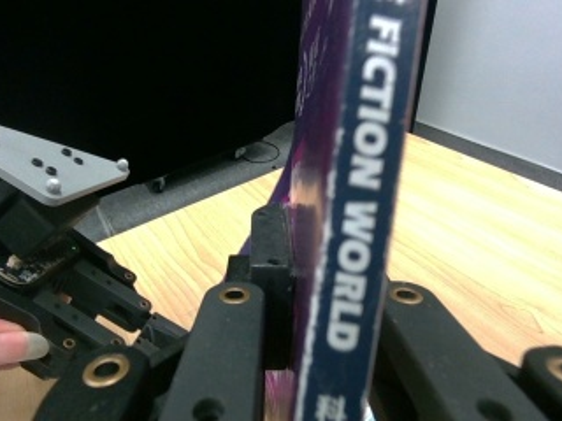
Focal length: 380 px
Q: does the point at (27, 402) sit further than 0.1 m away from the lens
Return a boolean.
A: True
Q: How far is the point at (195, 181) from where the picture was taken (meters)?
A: About 1.629 m
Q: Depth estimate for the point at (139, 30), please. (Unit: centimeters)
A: About 112.3 cm
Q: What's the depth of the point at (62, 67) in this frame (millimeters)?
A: About 1051 mm
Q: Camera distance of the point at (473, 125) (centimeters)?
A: About 155.5 cm
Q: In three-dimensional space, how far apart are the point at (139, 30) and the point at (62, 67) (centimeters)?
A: About 24.8 cm
